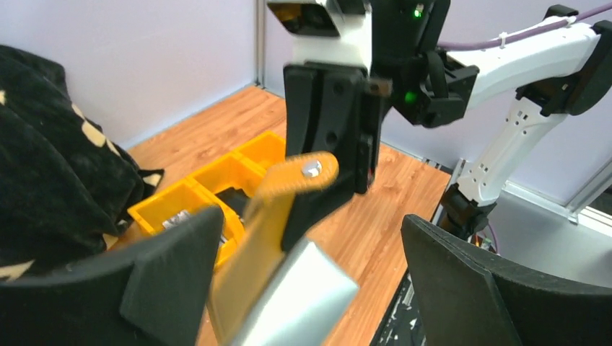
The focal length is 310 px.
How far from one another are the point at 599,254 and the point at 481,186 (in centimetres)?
42.3

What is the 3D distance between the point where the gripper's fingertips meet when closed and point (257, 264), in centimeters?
5.8

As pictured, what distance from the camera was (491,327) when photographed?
7.2cm

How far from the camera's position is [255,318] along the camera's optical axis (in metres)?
0.195

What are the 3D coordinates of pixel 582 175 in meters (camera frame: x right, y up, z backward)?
(0.658, 0.002, -0.749)

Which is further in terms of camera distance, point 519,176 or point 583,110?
point 519,176

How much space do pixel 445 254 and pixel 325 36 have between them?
168 millimetres

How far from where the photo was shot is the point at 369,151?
0.758 ft

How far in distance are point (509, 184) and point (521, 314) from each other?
923mm

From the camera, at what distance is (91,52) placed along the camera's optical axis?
0.630m

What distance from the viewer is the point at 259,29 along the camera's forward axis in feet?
3.309

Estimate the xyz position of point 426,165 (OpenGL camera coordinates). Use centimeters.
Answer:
(31.9, 3.0, -86.5)

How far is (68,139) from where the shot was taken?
494 millimetres

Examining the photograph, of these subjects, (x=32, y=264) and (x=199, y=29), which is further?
(x=199, y=29)

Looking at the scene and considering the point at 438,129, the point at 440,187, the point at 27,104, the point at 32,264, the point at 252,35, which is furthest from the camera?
the point at 252,35

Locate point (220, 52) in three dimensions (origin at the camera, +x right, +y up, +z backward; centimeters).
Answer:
(-27.3, 37.1, -92.9)

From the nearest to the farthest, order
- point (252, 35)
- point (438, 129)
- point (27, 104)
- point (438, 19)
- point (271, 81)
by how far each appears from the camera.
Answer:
point (438, 19)
point (27, 104)
point (438, 129)
point (252, 35)
point (271, 81)

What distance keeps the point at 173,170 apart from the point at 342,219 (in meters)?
0.415

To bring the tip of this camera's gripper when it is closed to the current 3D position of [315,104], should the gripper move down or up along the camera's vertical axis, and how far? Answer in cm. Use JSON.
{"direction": "up", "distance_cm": 6.7}

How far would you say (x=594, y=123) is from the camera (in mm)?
682

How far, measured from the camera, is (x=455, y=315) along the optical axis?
0.090 m

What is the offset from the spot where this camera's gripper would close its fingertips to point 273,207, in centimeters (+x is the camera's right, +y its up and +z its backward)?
(-2.1, 0.0, -3.4)

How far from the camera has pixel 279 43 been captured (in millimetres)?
1020

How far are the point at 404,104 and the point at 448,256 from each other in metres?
0.248

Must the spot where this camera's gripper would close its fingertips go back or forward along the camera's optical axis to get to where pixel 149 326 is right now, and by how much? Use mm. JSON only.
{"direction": "back", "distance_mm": 66}

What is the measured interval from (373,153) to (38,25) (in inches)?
25.87

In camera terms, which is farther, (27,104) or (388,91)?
(27,104)
